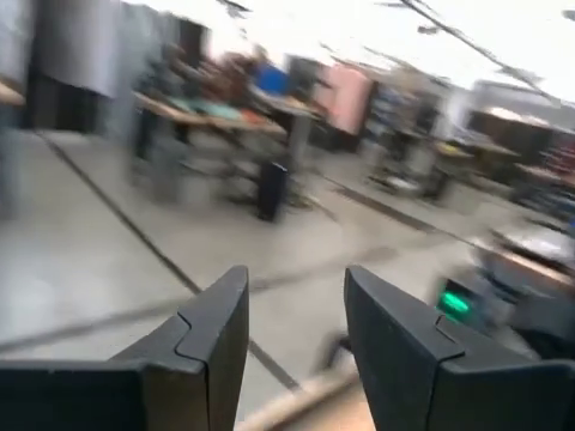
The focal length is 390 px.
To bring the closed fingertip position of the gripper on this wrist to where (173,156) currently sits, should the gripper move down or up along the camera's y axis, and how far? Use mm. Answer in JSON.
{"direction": "up", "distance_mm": 561}

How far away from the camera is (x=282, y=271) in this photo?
295.9 cm

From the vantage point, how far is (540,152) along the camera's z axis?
5.383 meters

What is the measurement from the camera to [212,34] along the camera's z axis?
4.687 metres

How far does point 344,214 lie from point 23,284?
3.415 meters

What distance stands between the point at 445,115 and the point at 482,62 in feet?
2.548

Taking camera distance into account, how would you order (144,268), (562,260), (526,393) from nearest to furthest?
1. (526,393)
2. (562,260)
3. (144,268)

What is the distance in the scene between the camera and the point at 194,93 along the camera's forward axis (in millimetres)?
3695

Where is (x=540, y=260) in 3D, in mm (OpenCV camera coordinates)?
(1043, 186, 1648)

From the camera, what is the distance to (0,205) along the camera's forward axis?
9.115ft

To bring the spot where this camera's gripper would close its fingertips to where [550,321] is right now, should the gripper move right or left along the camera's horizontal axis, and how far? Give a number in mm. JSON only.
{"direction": "right", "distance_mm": 192}

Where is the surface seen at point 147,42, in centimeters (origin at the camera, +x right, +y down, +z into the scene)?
(-177.7, -220.1, 483.0)

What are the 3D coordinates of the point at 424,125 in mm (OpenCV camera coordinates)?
(1957, -1298, 5679)

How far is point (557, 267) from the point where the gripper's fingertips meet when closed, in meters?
1.860

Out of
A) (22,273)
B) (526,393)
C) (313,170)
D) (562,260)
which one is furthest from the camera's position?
(313,170)

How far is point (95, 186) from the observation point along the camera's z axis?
3619 mm

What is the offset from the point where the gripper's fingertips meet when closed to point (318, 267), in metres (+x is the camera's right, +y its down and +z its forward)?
(0.240, 0.405, 3.080)

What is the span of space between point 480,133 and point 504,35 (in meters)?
1.243

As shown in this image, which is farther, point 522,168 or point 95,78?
point 522,168

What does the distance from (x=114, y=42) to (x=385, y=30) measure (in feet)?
11.492

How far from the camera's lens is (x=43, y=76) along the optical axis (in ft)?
14.398

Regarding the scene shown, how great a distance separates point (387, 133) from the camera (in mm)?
5796

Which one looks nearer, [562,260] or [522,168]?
[562,260]

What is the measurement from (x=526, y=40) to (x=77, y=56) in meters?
5.466

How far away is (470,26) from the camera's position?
16.736 feet

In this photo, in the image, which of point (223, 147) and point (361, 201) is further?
point (361, 201)

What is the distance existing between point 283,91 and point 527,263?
11.363 feet
